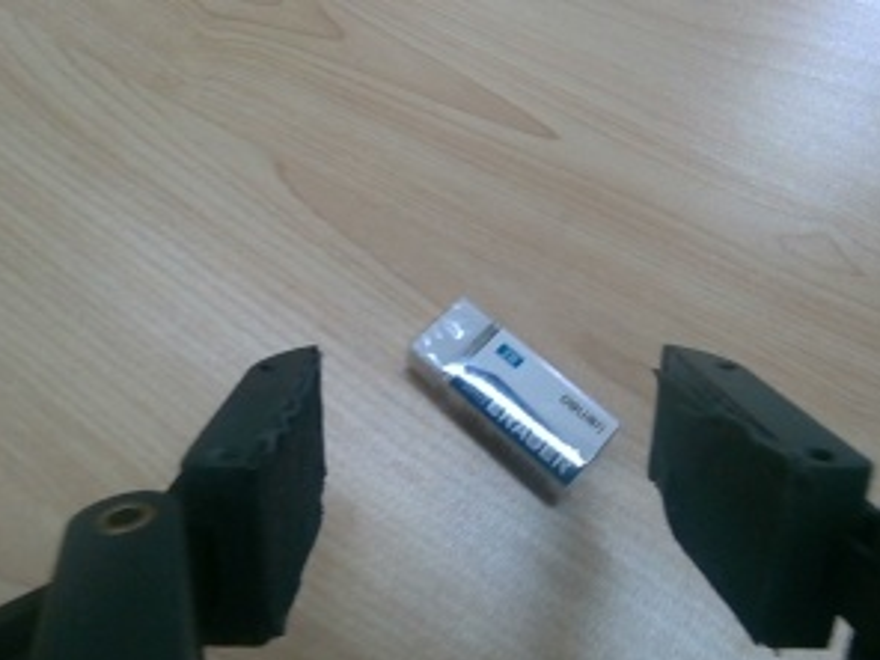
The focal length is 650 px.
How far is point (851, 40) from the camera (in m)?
0.196
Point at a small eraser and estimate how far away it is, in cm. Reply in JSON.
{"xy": [471, 358], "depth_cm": 13.4}
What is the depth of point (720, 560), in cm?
8.0
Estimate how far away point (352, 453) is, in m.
0.135
